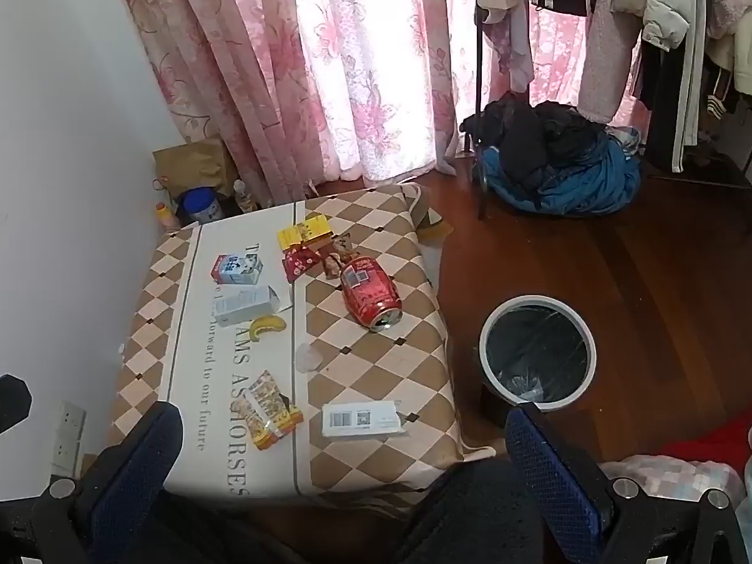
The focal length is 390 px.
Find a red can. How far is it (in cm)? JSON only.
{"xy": [372, 300], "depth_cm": 55.3}
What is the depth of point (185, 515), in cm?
45.1
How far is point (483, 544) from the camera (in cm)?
33.2
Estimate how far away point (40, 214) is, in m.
0.754
